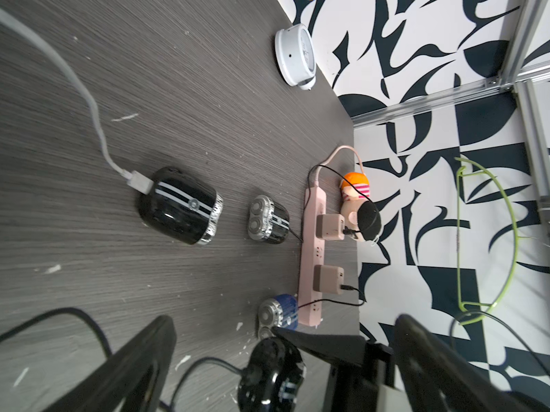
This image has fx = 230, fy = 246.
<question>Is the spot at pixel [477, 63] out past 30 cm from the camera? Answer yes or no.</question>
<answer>Yes</answer>
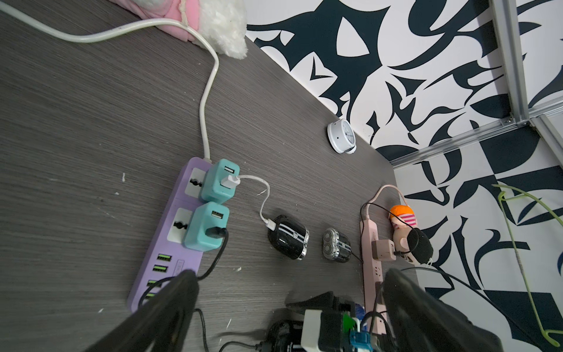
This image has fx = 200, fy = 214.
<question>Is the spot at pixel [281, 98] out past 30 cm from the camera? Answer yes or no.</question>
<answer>Yes</answer>
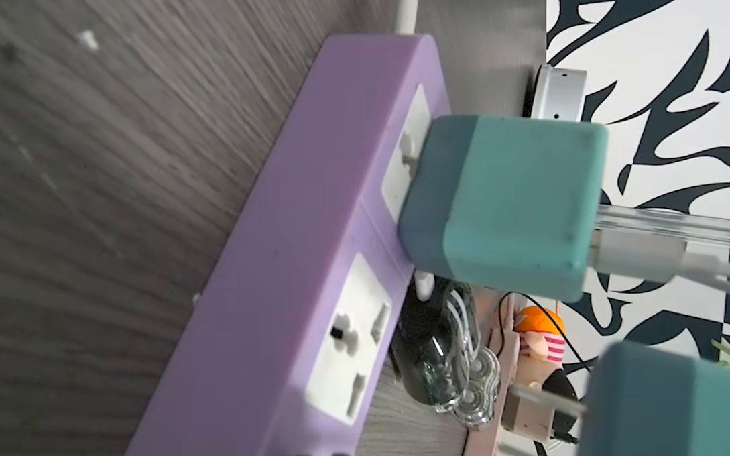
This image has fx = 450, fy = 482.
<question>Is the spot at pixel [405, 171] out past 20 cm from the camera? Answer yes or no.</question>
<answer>No</answer>
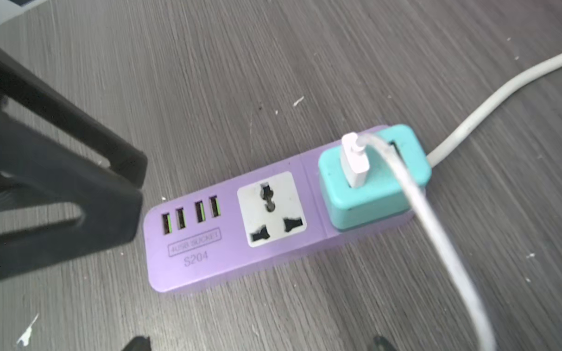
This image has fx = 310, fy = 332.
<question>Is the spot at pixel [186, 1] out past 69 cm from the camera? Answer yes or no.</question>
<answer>No</answer>
